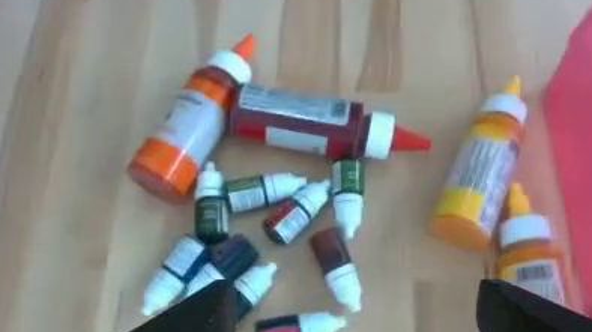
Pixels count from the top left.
### Counting pixel rows from the top of the image, which of the white cap located at <226, 60> or the dark food coloring bottle located at <292, 215> has the lower row index?
the white cap

### Would pushing the white cap located at <226, 60> toward the gripper mean moving it leftward in the camera's view?
no

### Viewing this photo on a small screen that starts at the top and scrolls down, which of the white cap located at <226, 60> or the dark food coloring bottle located at <292, 215> comes into view first?
the white cap

### Suppose a hand presses on the camera-view right side of the white cap located at <226, 60> and shoves it sideways; will the white cap located at <226, 60> go away from the gripper or toward the gripper?
away from the gripper

